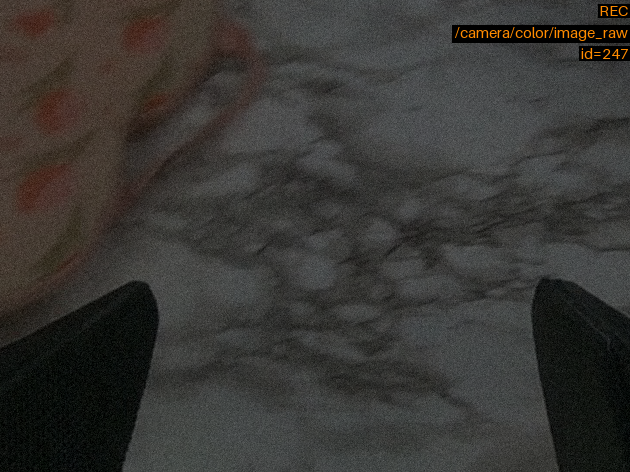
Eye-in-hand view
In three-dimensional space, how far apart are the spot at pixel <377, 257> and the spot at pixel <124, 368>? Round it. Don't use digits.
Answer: Eleven inches
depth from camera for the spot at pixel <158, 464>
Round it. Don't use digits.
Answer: Fourteen inches
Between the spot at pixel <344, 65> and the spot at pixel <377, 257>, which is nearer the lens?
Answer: The spot at pixel <377, 257>
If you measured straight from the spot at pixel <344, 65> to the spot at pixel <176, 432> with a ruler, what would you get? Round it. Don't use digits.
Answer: Ten inches
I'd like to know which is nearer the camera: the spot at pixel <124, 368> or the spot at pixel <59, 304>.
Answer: The spot at pixel <124, 368>
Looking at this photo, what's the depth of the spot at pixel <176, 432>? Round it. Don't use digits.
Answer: Fourteen inches
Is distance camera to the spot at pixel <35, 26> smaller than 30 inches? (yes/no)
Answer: Yes
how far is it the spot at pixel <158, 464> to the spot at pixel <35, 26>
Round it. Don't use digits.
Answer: Nine inches
